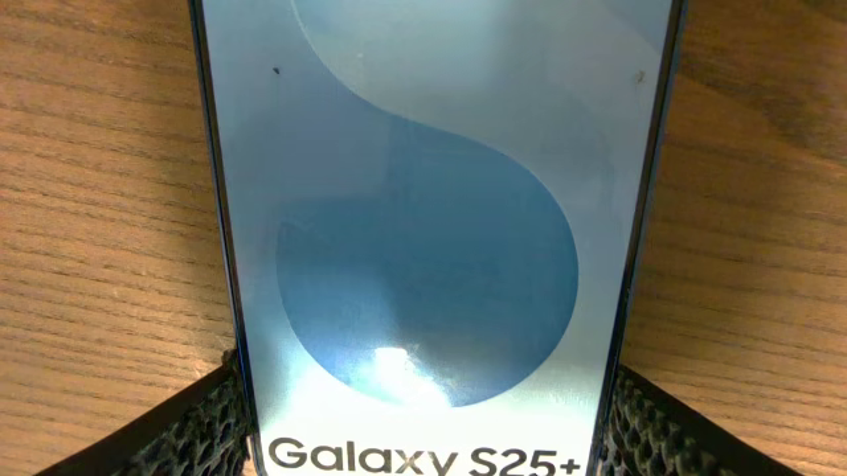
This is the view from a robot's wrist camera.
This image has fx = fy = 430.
Tell me the sideways distance I'd have to cover to line up with the phone at (433, 127). Use mm. Tell me briefly. -> 2 millimetres to the right.
What's the depth of the phone at (433, 127) in this frame in mm? Answer in a sentence. -> That's 71 millimetres.
